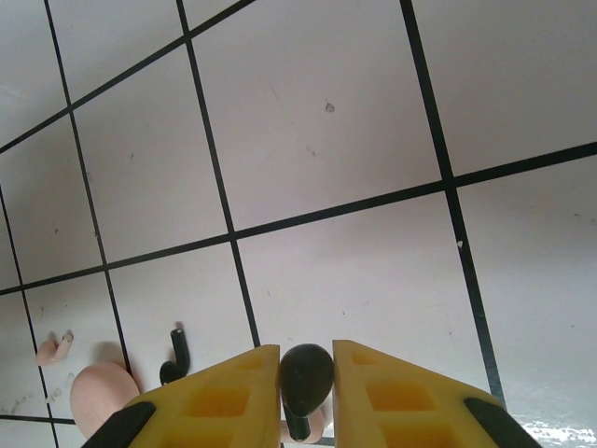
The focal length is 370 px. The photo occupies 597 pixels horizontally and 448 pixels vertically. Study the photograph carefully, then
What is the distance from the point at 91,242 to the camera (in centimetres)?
22.8

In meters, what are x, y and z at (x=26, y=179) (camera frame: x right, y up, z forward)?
(-0.189, 0.034, 0.254)

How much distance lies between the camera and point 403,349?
14.6 centimetres

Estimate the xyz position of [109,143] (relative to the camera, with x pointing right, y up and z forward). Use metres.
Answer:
(-0.109, 0.049, 0.212)

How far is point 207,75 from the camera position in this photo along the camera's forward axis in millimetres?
176

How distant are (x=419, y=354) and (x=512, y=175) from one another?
0.07 m

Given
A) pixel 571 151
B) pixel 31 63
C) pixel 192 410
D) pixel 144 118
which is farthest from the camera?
pixel 31 63

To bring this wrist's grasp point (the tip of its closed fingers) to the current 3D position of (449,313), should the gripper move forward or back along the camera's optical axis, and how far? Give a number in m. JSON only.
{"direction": "forward", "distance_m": 0.044}

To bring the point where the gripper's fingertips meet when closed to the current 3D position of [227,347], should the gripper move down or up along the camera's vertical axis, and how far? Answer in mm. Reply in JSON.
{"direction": "down", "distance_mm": 26}

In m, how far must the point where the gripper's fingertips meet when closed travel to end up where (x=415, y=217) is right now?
0.07

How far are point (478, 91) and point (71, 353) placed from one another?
283mm

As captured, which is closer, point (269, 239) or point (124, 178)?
point (269, 239)

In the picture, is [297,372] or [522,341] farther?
[522,341]

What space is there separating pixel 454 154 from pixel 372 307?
6.7cm

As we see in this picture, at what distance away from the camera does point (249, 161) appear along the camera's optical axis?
17.0 cm

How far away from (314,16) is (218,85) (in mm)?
54

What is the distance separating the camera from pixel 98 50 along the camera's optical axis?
20.9cm

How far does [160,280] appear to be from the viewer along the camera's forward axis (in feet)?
0.67

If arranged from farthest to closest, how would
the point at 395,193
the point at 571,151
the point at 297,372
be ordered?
the point at 395,193 → the point at 571,151 → the point at 297,372

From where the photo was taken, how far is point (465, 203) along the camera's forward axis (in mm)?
131

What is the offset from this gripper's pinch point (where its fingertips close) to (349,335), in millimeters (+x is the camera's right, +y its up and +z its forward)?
(20, -11, 63)

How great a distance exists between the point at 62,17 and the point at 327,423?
0.886 feet

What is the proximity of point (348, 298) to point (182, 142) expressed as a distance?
0.371ft

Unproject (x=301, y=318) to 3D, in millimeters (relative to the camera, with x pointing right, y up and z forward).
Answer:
(2, -41, 165)

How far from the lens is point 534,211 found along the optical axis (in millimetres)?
122

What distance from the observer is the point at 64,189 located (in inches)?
9.27

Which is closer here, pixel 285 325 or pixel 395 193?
pixel 395 193
